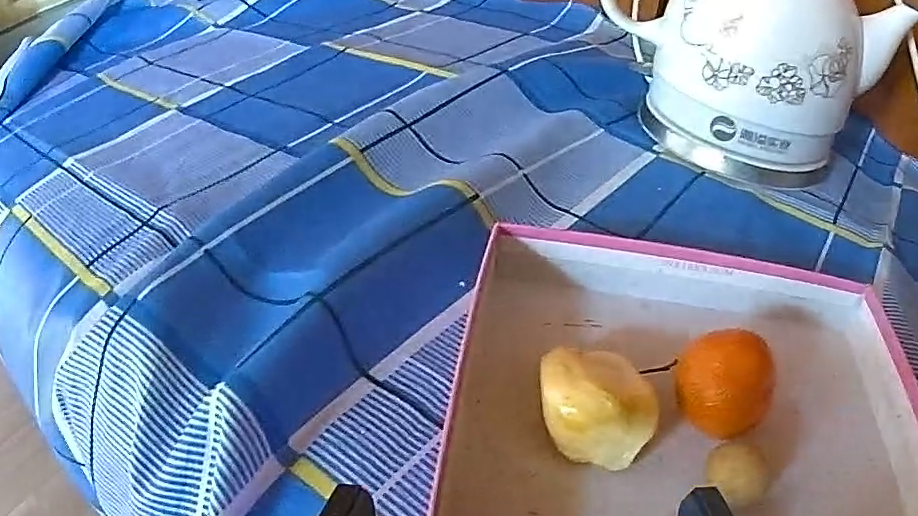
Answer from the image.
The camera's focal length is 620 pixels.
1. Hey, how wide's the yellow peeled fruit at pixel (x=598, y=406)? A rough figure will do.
approximately 4 centimeters
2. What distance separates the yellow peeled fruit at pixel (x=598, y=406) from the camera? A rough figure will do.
approximately 20 centimeters
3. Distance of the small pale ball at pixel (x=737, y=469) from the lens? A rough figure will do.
approximately 20 centimeters
